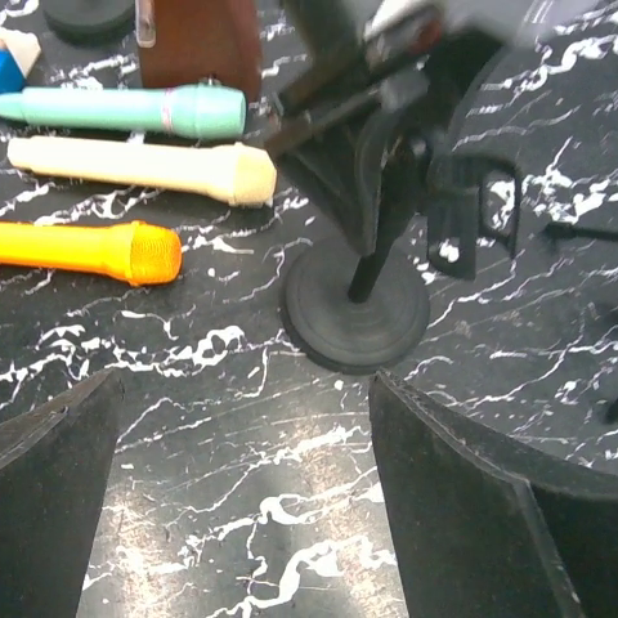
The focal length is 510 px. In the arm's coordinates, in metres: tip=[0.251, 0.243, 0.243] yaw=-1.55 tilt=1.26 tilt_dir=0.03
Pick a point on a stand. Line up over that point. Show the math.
Stand: pixel (365, 119)
Going straight down, the gripper lands at: (254, 466)
Offset right in the picture ≈ 0.052 m
Offset up in the picture ≈ 0.126 m
Picture right, in the arm's axes = (cos(yaw), sin(yaw)) = (cos(-1.55), sin(-1.55)) = (0.021, -1.000)
Picture up, in the arm's axes = (-sin(yaw), cos(yaw)) = (1.000, 0.021)
Move = offset right × picture right + offset up × picture up = 0.052 × (0.021, -1.000) + 0.126 × (1.000, 0.021) = (0.127, -0.049) m
New position = tip + move = (0.251, 0.243) + (0.127, -0.049) = (0.378, 0.194) m
Distance to move = √(0.127² + (-0.049)²) = 0.136 m
Lined up before the move (within 0.02 m)? 0.136 ≥ 0.02, so no
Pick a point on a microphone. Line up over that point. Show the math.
Microphone: pixel (140, 254)
Going straight down, the gripper lands at: (254, 466)
Offset right in the picture ≈ -0.084 m
Offset up in the picture ≈ 0.148 m
Picture right, in the arm's axes = (cos(yaw), sin(yaw)) = (cos(-1.55), sin(-1.55)) = (0.021, -1.000)
Picture up, in the arm's axes = (-sin(yaw), cos(yaw)) = (1.000, 0.021)
Move = offset right × picture right + offset up × picture up = -0.084 × (0.021, -1.000) + 0.148 × (1.000, 0.021) = (0.146, 0.087) m
New position = tip + move = (0.251, 0.243) + (0.146, 0.087) = (0.397, 0.330) m
Distance to move = √(0.146² + 0.087²) = 0.170 m
Lined up before the move (within 0.02 m)? 0.170 ≥ 0.02, so no
